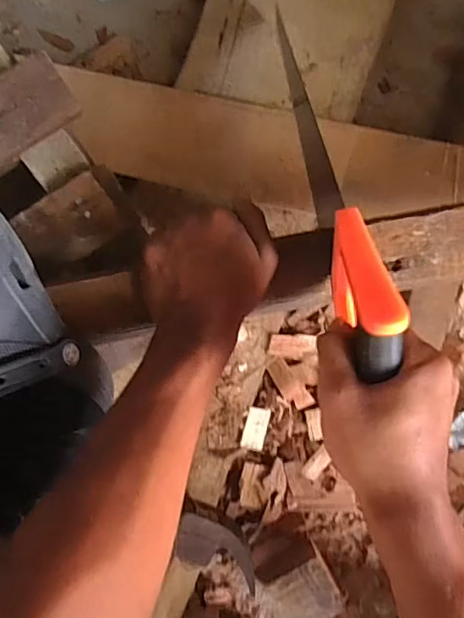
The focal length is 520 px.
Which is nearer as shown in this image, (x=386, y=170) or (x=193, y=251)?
(x=193, y=251)

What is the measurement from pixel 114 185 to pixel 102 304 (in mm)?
107

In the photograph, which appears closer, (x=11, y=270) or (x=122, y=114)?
(x=11, y=270)

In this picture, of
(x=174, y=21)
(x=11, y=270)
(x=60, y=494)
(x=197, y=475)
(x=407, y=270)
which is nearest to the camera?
(x=60, y=494)

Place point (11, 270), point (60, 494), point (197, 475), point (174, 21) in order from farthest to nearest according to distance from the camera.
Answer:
1. point (174, 21)
2. point (197, 475)
3. point (11, 270)
4. point (60, 494)

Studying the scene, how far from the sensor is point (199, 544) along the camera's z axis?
0.475 m

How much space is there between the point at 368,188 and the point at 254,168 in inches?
4.52

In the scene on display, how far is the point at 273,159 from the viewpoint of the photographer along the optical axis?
1.723ft

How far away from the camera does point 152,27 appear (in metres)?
0.580

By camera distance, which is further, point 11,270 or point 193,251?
point 193,251

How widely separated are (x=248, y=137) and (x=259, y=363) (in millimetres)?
227

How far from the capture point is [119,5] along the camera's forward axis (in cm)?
58.1

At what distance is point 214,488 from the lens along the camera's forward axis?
1.684 ft

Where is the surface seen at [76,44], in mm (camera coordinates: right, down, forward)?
(-175, -298, 581)

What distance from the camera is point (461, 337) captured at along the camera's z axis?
55.6 cm

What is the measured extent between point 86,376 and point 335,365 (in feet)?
0.621

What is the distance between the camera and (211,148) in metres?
0.526

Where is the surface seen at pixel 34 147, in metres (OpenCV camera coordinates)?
(-0.166, -0.136, 0.434)

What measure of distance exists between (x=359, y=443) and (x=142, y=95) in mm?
408

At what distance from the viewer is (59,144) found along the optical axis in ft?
1.438

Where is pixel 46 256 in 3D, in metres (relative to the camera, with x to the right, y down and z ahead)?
(-0.159, -0.045, 0.443)

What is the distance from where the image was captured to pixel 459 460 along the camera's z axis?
0.541m

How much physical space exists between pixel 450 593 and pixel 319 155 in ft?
1.310
